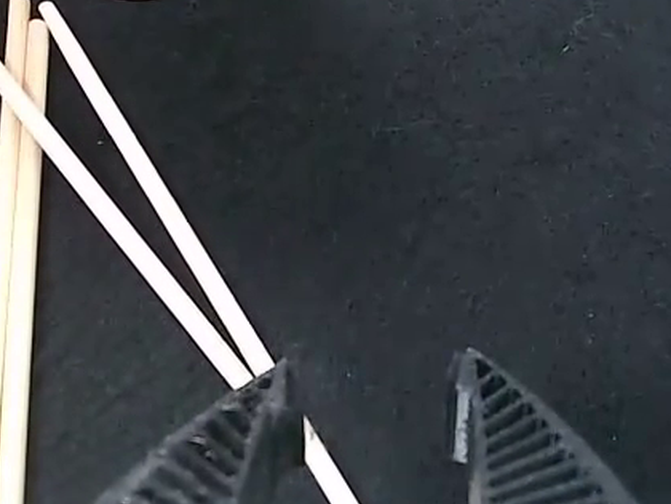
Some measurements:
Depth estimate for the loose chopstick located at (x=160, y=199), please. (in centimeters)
Around 20.0 cm.
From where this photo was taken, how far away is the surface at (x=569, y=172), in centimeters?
The camera is 21.2 cm from the surface at (x=569, y=172).
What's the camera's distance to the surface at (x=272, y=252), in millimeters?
That's 197 mm.
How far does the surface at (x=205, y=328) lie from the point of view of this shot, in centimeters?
18.7 cm.
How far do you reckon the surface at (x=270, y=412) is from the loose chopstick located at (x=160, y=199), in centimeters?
The distance is about 10.0 cm.
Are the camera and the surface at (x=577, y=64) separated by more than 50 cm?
no
